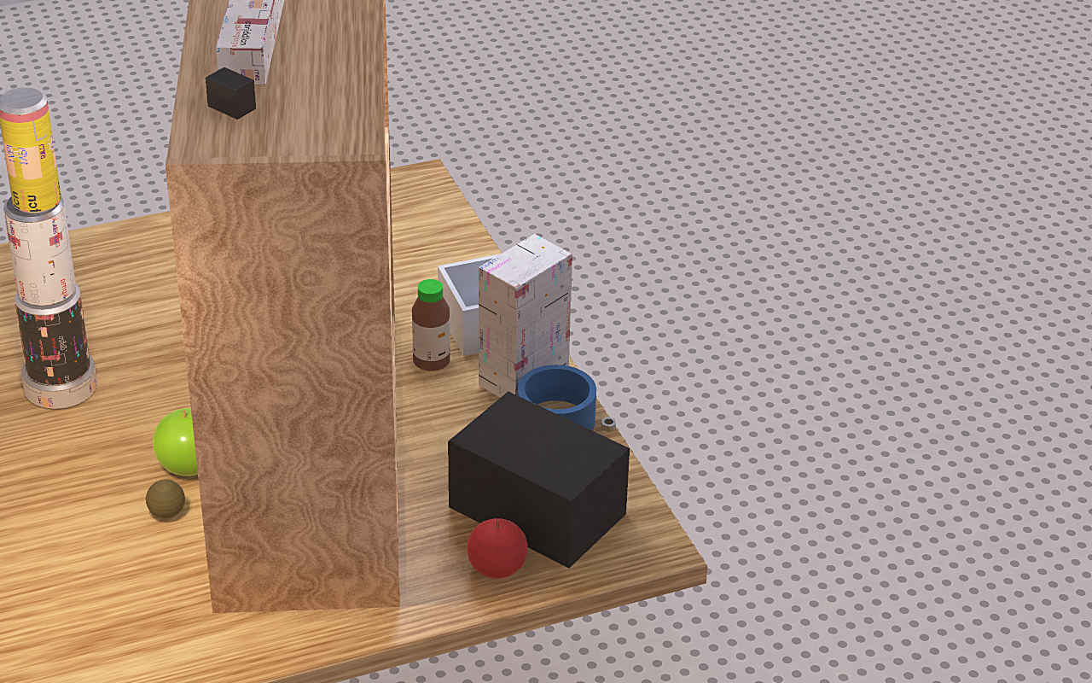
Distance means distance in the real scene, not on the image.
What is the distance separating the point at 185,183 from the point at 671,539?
0.724 metres

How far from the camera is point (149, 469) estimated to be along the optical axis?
2412 mm

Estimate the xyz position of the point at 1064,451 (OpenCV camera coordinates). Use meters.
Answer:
(0.899, 0.190, 3.685)

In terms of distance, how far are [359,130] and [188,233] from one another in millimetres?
183

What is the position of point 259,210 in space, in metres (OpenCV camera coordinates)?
(-0.260, -0.119, 1.931)

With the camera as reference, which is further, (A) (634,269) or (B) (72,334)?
(A) (634,269)

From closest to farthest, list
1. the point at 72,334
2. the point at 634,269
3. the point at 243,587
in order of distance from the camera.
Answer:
the point at 243,587 → the point at 72,334 → the point at 634,269

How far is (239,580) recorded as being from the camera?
7.231 feet

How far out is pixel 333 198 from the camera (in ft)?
6.327

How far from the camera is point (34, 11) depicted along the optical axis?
487.1 centimetres

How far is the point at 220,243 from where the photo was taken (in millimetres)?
1950

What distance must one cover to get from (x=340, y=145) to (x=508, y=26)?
9.774ft

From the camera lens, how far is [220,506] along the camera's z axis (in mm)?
2142

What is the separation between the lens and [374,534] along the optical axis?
217.9cm

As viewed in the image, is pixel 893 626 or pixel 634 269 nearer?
pixel 893 626

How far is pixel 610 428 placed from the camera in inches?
97.50

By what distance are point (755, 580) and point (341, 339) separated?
60.38 inches
